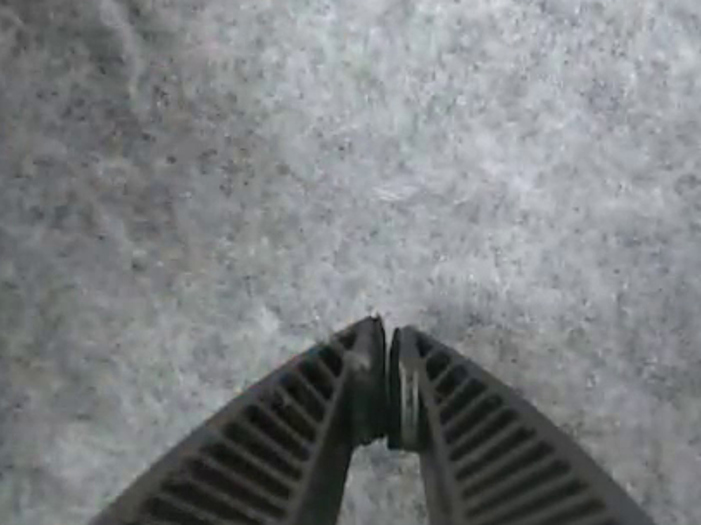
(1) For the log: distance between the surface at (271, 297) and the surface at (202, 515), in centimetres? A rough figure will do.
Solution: 6
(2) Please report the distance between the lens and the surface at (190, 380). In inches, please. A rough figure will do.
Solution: 6
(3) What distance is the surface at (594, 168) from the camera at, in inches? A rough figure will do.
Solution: 6
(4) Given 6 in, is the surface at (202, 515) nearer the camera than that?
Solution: Yes
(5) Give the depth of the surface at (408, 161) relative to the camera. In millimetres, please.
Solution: 156
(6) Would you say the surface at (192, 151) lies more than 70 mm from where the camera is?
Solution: Yes
